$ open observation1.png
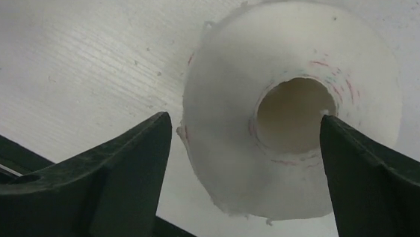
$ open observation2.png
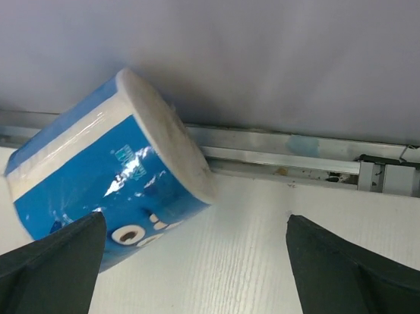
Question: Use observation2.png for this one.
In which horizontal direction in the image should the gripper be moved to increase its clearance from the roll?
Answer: right

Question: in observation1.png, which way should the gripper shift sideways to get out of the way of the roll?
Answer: left

